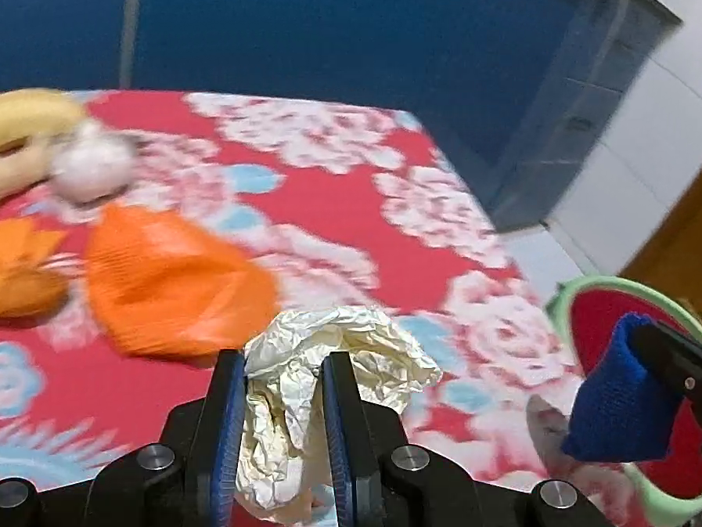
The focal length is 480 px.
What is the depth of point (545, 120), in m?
0.948
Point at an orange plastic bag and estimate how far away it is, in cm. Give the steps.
Pixel: (171, 289)
Edge pixels: (86, 272), (278, 303)
Size in pixels = sqrt((278 - 86)^2 + (303 - 272)^2) = 194 px
Actual size: about 9.5 cm
Distance from the camera = focal length * actual size / size in pixels = 480 * 9.5 / 194 = 23.5 cm
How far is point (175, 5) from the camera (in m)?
0.476
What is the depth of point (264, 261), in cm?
27.8
